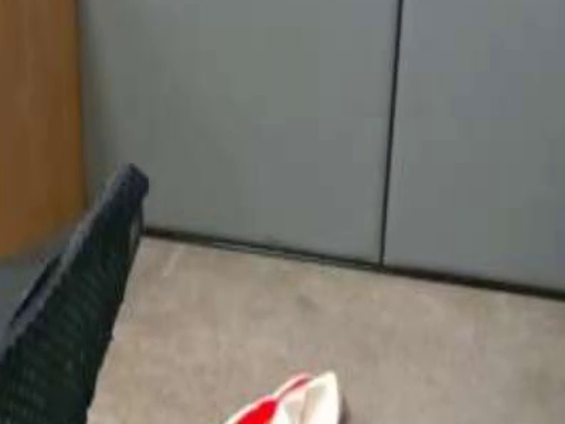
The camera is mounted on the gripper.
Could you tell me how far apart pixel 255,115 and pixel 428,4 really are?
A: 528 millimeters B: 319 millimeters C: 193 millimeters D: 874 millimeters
B
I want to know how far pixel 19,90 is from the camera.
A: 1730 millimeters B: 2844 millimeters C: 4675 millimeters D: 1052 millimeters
D
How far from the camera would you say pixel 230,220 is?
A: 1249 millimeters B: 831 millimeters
A
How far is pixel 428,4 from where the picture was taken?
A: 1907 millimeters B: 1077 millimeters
B
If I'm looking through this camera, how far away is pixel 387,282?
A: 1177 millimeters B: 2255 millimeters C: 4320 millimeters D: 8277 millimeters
A
